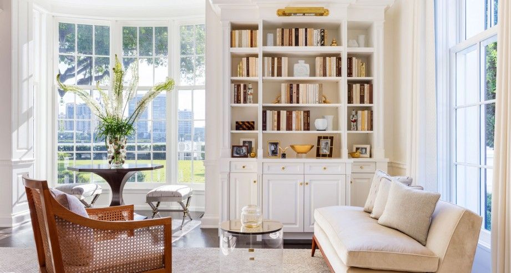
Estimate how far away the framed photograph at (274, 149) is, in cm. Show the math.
Edges: (273, 141), (273, 156)
Real size ≈ 20.1 cm
Size in pixels = 156 - 141 = 15 px
Focal length ≈ 380 px
Depth = focal length · real size / size in pixels = 380 · 20.1 / 15 = 509.2 cm
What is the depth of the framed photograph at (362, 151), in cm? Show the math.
Edges: (352, 150), (370, 150)
Real size ≈ 22.7 cm
Size in pixels = 370 - 352 = 18 px
Depth = focal length · real size / size in pixels = 380 · 22.7 / 18 = 479.2 cm
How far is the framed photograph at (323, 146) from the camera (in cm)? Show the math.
Edges: (324, 135), (324, 157)
Real size ≈ 27.8 cm
Size in pixels = 157 - 135 = 22 px
Depth = focal length · real size / size in pixels = 380 · 27.8 / 22 = 480.2 cm
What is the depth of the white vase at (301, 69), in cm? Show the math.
Edges: (301, 60), (301, 77)
Real size ≈ 21.7 cm
Size in pixels = 77 - 60 = 17 px
Depth = focal length · real size / size in pixels = 380 · 21.7 / 17 = 485.1 cm
